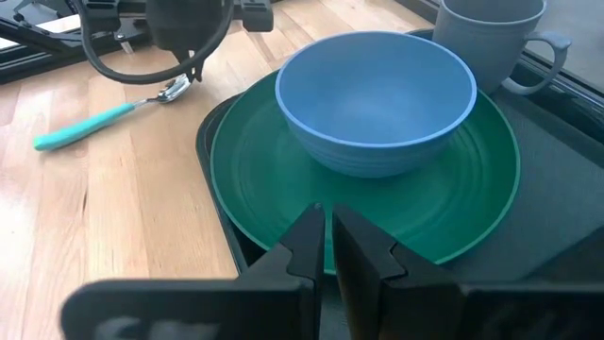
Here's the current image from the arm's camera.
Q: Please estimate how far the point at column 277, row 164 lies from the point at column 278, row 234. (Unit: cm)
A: 7.7 centimetres.
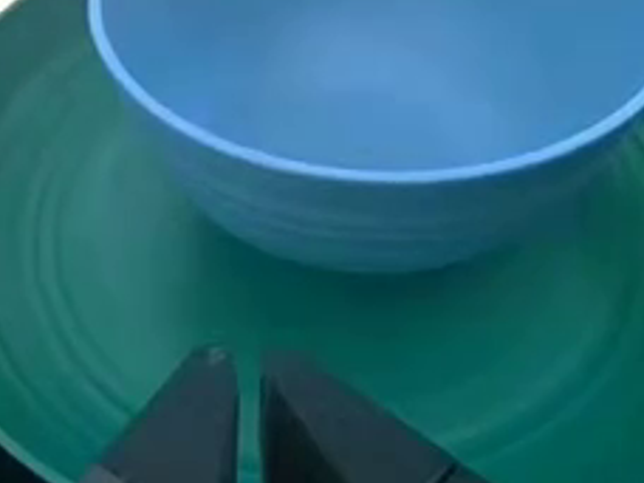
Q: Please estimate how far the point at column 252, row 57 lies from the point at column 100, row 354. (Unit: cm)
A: 10.8 centimetres.
